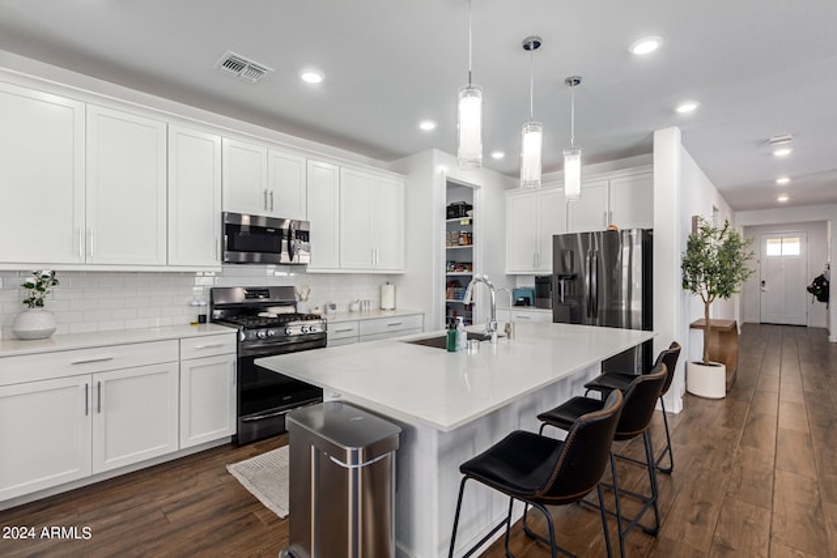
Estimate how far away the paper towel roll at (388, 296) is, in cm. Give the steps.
Endpoints: (388, 281), (387, 311)
True size ≈ 34.3 cm
Size in the image = √((388 - 387)² + (311 - 281)²) = 30 px
Focal length ≈ 410 px
Depth = focal length · true size / size in the image = 410 · 34.3 / 30 = 468.8 cm
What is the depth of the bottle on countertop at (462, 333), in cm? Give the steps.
Endpoints: (461, 316), (462, 350)
True size ≈ 19.4 cm
Size in the image = √((462 - 461)² + (350 - 316)²) = 34 px
Depth = focal length · true size / size in the image = 410 · 19.4 / 34 = 233.9 cm
